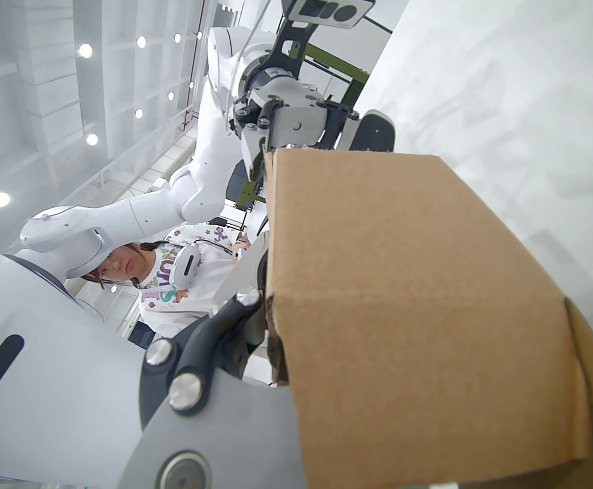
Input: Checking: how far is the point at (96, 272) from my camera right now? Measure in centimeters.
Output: about 67.7 cm
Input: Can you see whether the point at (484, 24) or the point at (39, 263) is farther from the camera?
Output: the point at (39, 263)
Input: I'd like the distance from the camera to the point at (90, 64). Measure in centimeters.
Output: about 304.5 cm
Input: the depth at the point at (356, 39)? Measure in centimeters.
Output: about 94.0 cm
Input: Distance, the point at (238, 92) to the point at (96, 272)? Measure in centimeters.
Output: about 74.0 cm
